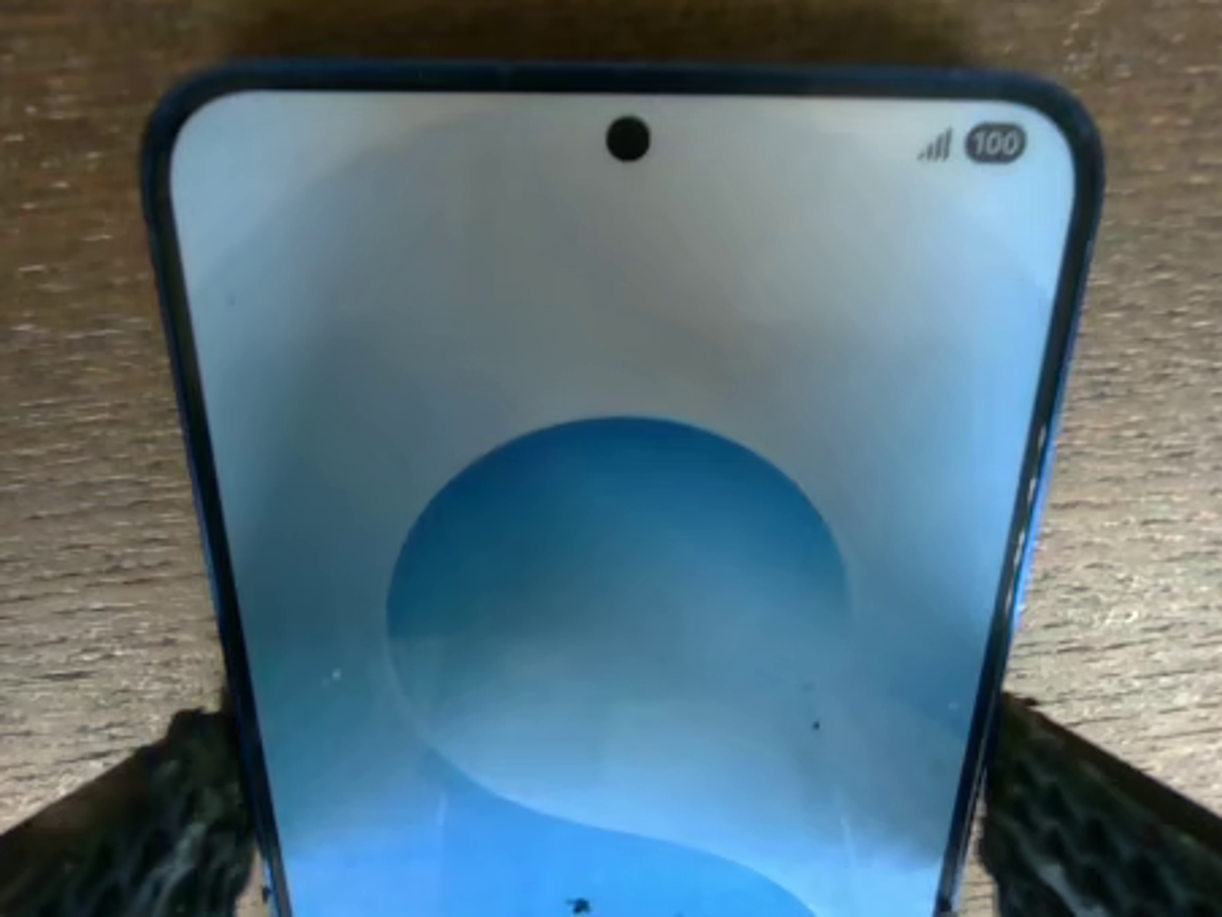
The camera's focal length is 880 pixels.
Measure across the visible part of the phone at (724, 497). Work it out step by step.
Physical size ≈ 7.6 cm
Edge pixels: (198, 497), (1039, 497)
Size in pixels = 1039 − 198 = 841 px
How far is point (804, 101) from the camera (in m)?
0.067
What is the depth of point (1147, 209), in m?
0.082
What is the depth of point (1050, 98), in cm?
6.8
